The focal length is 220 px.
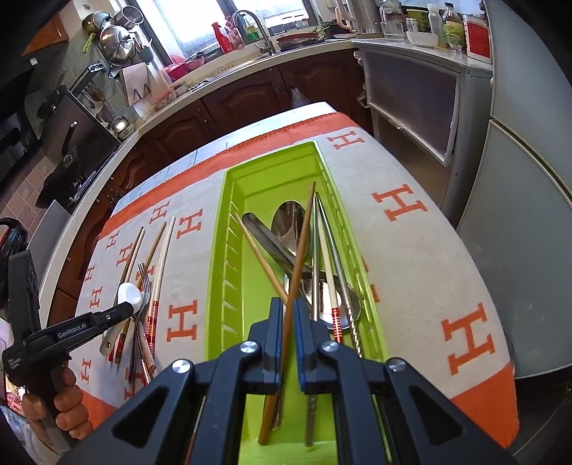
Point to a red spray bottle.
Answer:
(222, 36)

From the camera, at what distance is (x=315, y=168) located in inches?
10.25

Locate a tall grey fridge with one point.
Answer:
[528, 178]

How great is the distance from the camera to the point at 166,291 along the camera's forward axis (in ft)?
0.795

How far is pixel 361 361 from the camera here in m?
0.070

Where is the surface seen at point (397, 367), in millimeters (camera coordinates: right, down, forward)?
(40, 43, 63)

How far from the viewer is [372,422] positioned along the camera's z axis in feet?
0.138

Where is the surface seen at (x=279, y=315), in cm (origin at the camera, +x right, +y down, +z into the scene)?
(-0.3, 3.3, 10.1)

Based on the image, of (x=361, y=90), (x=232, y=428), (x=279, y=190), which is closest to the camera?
(x=232, y=428)

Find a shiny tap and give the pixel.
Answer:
[266,41]

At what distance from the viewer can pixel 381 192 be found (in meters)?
0.222

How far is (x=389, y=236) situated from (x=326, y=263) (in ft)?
0.225

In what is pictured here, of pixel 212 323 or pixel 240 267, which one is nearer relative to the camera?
pixel 212 323

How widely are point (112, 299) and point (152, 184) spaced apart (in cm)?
32.7

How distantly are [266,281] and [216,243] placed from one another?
0.191 ft

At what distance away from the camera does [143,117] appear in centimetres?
86.4

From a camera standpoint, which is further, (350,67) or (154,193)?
(350,67)

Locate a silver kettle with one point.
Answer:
[361, 18]

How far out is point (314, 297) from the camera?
16.1 centimetres

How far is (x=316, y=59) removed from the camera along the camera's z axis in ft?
2.235

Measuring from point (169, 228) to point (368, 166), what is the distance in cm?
30.3
